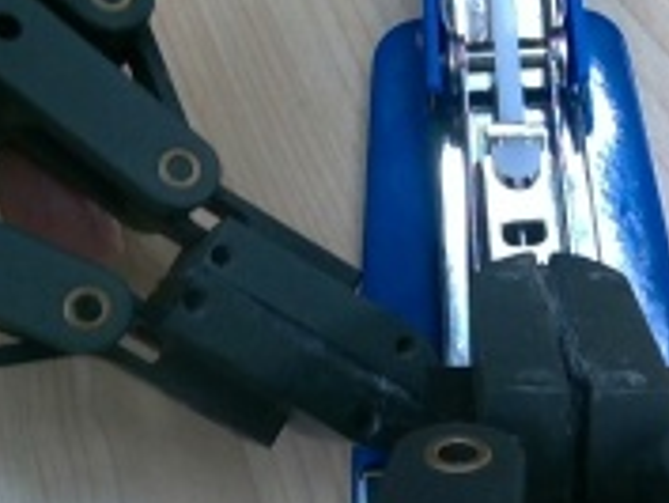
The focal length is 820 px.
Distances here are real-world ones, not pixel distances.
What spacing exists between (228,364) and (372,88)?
0.072 m

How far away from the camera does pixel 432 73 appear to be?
12.8 cm

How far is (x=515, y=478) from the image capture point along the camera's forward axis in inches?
2.55

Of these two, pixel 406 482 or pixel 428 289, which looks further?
pixel 428 289

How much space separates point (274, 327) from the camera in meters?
0.105

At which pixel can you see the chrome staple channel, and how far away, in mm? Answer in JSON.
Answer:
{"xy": [512, 232], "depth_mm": 101}

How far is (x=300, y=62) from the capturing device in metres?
0.172

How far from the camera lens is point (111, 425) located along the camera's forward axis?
0.150 meters

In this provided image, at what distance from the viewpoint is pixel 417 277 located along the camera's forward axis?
138 millimetres

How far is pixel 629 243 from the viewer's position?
0.440ft

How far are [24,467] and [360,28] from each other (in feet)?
0.340

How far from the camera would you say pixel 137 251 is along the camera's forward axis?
0.532 ft

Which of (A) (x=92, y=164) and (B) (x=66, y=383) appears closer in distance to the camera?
(A) (x=92, y=164)

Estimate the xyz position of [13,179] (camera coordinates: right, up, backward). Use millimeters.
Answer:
(-42, 9, -119)

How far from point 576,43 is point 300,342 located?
6.2 cm

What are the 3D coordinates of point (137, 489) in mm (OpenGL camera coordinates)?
(-32, -40, -144)

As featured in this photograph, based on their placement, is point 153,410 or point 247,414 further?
point 153,410

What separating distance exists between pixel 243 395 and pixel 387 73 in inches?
2.89
